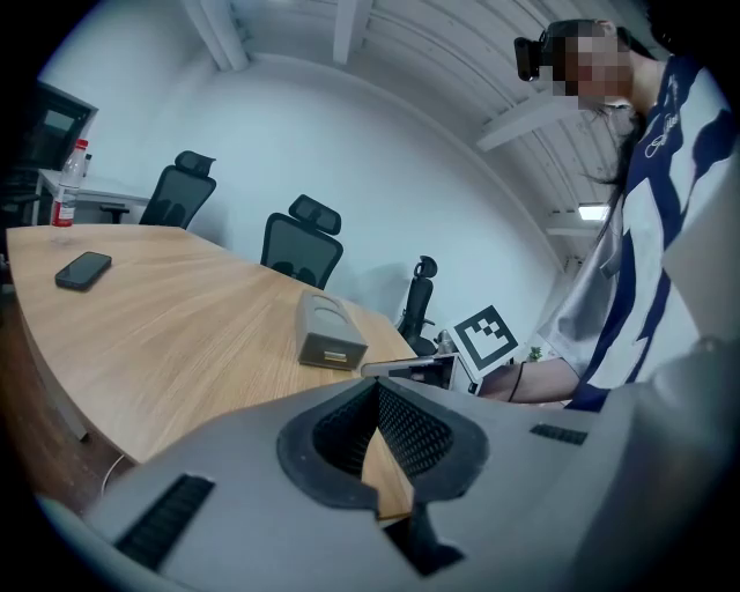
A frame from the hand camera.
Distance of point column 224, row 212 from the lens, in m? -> about 1.21 m
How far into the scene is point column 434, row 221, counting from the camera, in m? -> about 1.64 m
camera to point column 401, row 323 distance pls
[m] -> about 1.49 m
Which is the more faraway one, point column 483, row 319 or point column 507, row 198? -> point column 507, row 198
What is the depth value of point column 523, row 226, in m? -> about 1.86 m
